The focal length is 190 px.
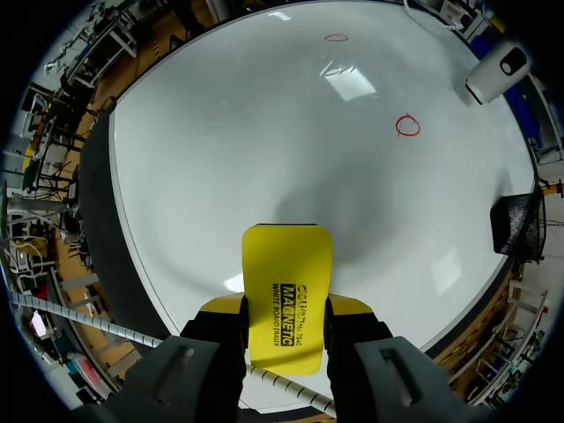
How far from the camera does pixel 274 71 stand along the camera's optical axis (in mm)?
166

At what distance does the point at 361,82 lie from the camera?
0.521 feet

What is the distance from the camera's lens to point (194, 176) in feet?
0.552

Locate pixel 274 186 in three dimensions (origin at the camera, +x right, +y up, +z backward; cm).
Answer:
(-1.1, 2.6, -16.3)

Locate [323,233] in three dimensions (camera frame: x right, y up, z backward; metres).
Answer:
(0.019, -0.009, -0.094)

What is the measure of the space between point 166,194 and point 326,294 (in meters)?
0.183

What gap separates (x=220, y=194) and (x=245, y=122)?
7.5cm

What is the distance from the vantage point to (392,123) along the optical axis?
15.6 centimetres

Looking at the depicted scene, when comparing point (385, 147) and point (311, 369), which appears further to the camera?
point (385, 147)

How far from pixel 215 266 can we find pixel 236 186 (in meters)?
0.079

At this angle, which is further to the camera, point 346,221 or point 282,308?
point 346,221

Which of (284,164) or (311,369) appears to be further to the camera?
(284,164)

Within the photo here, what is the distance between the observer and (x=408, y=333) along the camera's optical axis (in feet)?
0.492

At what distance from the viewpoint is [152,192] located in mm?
172

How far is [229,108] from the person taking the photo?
0.551 feet

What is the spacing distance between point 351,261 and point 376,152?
0.105 meters

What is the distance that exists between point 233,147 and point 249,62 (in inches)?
4.91

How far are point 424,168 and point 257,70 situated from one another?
0.714 feet

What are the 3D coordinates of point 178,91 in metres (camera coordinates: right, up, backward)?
(-0.144, 0.166, -0.175)

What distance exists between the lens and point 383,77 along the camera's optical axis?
157 mm

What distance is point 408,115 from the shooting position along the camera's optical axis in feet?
0.506
